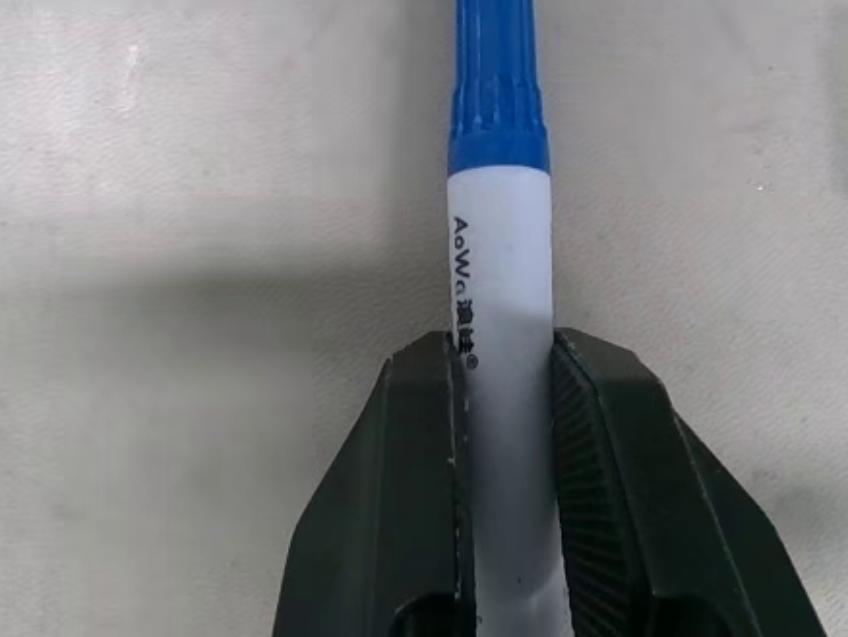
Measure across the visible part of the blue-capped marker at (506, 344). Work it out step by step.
Real size ~ 1.2 cm
Opposite edges: (456, 347), (551, 343)
Apparent size = sqrt((551 - 456)**2 + (347 - 343)**2) = 95 px
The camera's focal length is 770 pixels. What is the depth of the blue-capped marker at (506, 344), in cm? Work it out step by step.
Depth = focal length * real size / apparent size = 770 * 1.2 / 95 = 9.7 cm
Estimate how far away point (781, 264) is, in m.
0.112
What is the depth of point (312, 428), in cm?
10.5
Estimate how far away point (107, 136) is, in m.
0.110
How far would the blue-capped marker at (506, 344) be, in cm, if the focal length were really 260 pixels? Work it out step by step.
Depth = focal length * real size / apparent size = 260 * 1.2 / 95 = 3.3 cm
